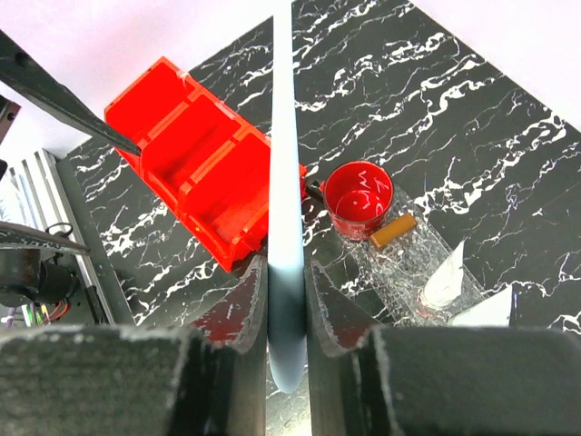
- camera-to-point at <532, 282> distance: 17.8 inches
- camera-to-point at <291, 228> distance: 5.0 inches
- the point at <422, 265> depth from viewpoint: 16.6 inches
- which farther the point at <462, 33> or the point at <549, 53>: the point at <462, 33>
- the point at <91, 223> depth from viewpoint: 24.9 inches
